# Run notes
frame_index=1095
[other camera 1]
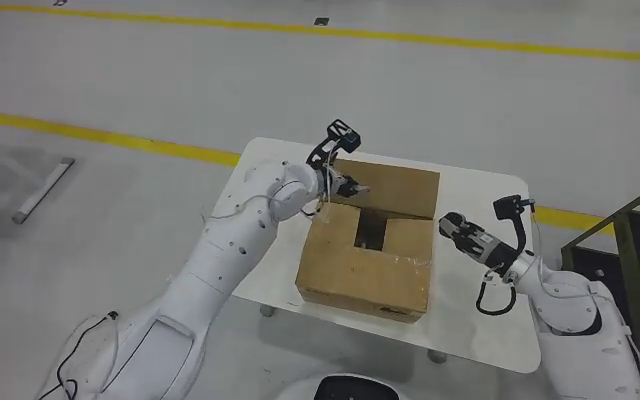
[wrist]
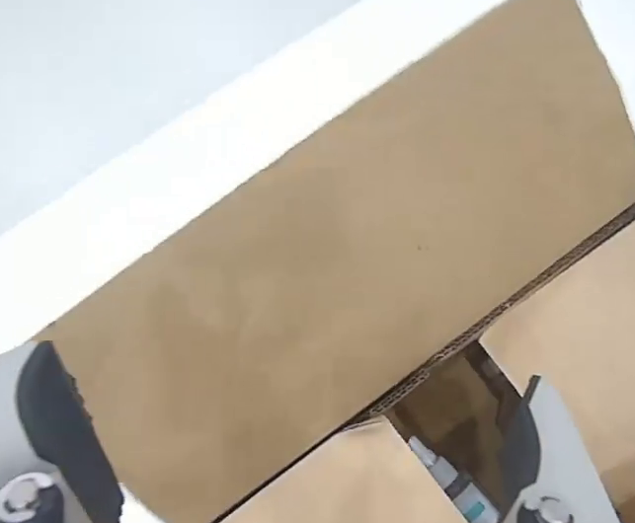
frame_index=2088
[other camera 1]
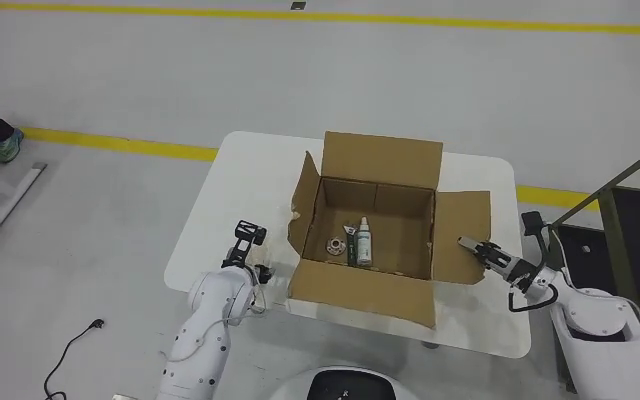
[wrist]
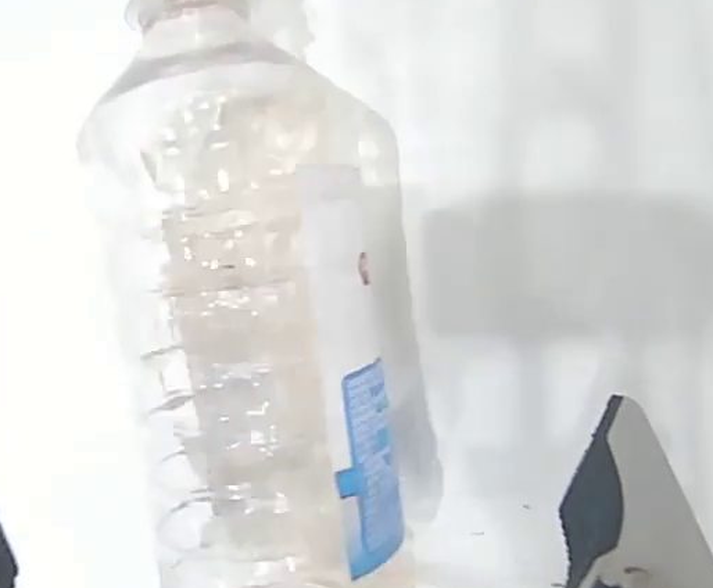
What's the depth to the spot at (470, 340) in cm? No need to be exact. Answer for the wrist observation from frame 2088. Roughly 19 centimeters.
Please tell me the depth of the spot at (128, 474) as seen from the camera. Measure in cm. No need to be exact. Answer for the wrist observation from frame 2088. About 20 centimeters from the camera.
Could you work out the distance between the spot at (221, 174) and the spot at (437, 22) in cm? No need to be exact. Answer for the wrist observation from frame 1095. Somewhere around 25 centimeters.
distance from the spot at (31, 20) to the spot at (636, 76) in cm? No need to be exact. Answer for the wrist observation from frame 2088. They're about 17 centimeters apart.
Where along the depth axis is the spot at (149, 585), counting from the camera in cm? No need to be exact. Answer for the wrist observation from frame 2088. The depth is 20 centimeters.
